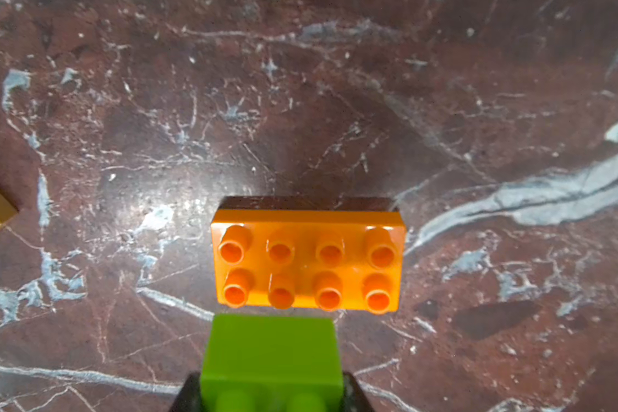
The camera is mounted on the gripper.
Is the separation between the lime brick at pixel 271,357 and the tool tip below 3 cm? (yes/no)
Yes.
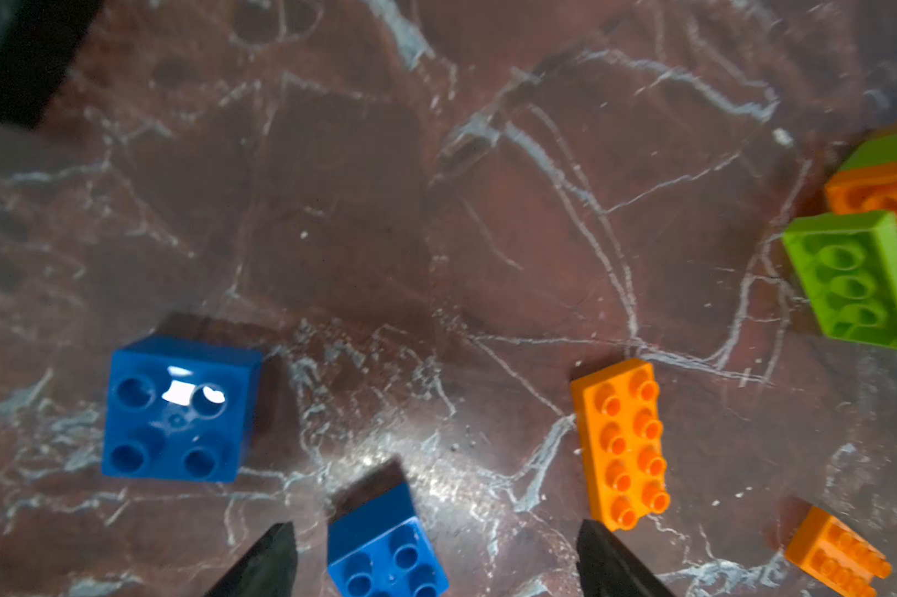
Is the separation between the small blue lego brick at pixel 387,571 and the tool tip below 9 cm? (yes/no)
Yes.
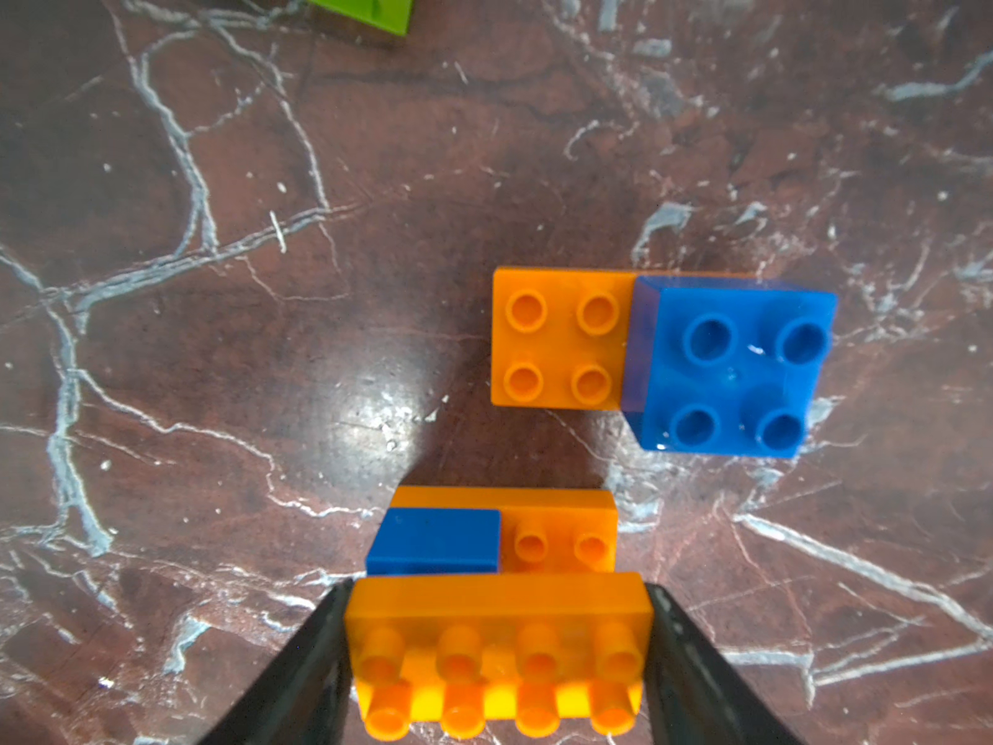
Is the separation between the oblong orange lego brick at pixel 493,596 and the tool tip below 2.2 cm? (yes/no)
Yes.
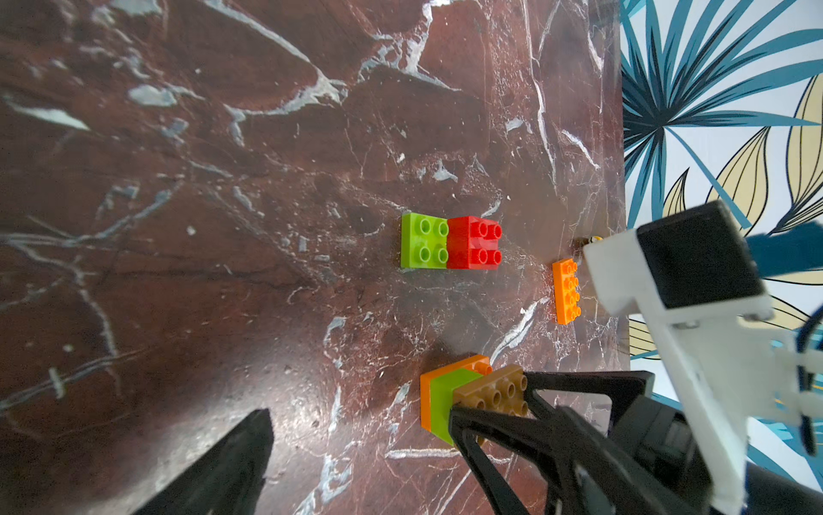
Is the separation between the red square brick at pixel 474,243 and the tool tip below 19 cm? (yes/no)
Yes.
